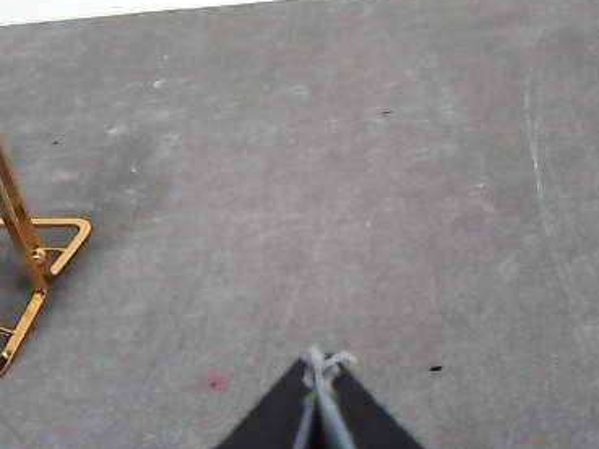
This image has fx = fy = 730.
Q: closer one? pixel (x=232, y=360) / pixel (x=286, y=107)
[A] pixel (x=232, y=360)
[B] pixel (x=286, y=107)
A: A
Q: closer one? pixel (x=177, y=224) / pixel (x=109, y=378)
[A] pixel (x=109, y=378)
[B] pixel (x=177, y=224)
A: A
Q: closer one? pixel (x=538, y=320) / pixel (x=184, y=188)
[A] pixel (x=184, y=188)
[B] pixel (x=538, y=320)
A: B
